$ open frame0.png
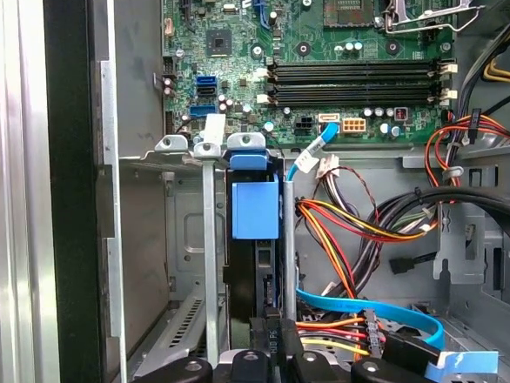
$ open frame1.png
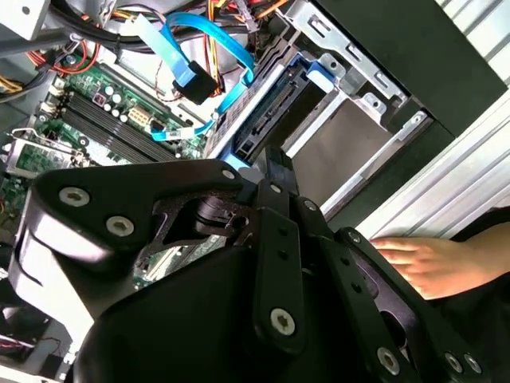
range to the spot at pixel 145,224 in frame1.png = 3.0 inches
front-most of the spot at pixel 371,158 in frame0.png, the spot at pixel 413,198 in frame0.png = The spot at pixel 413,198 in frame0.png
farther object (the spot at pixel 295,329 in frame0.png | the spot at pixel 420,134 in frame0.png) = The spot at pixel 420,134 in frame0.png
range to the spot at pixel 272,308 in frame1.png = 2.6 inches
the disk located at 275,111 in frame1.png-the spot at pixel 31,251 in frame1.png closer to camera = The spot at pixel 31,251 in frame1.png
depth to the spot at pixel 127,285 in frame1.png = 2.9 inches
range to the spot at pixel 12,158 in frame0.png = 12.6 inches
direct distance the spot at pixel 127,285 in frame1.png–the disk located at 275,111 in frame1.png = 5.7 inches
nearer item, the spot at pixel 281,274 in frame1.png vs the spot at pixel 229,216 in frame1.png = The spot at pixel 281,274 in frame1.png
